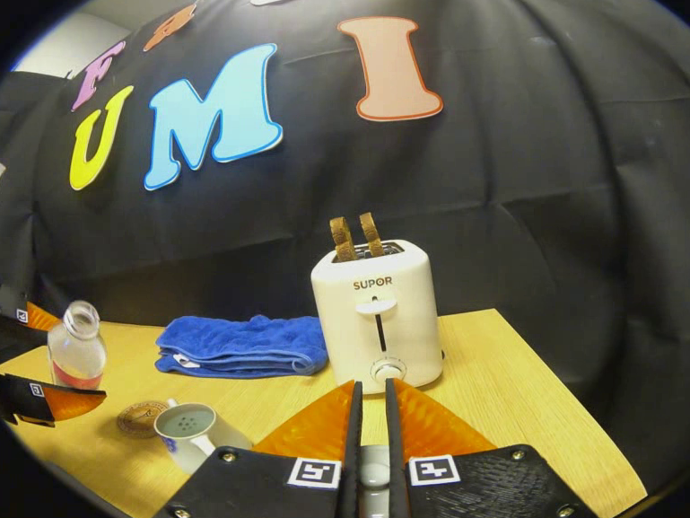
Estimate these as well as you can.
Of the point at (453, 56) and the point at (144, 157), which has the smaller depth?
=> I'd say the point at (453, 56).
Assess if the point at (249, 267) is at a larger distance from the camera than the point at (493, 177).
=> Yes.
From where this photo was taken, how far away is the point at (249, 221)? A rough figure will do.
=> Estimated at 50 cm.
Does the point at (356, 161) fall at a range of less than 30 cm from the camera?
=> No.
Between the point at (144, 157) and the point at (249, 267), how far is it? A rough figure will do.
=> Roughly 40 cm in a straight line.
